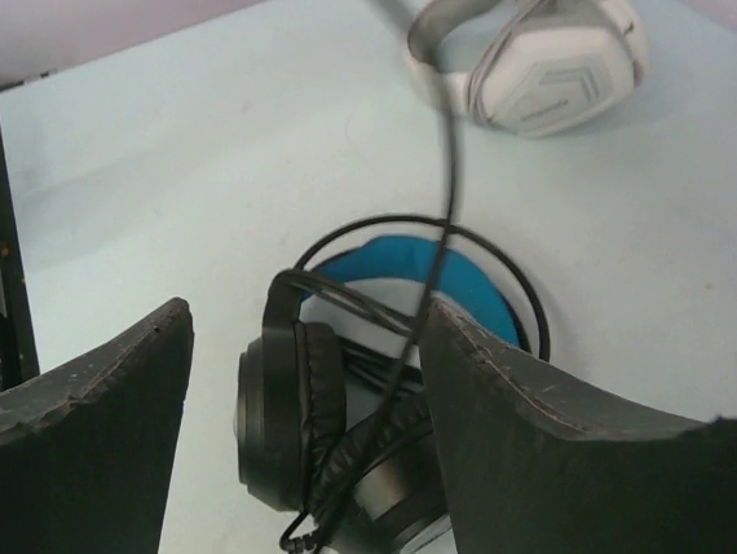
An instruction says 'move ___ from the earcup near column 326, row 423 to reach the white headphones near column 561, row 65' in the camera's view. Which word would make it wrong, right or left?
=> left
Is the white headphones near column 561, row 65 neither left of the centre nor in the exact middle of the photo?
=> yes
If the lens is focused on the white headphones near column 561, row 65, should I tell the photographer to turn the focus nearer or farther to sharpen the earcup near column 326, row 423?
=> nearer
With y measured downward from the top of the image, whose center has the higher y number, the slim all-black headphones near column 299, row 449 or the white headphones near column 561, row 65?
=> the slim all-black headphones
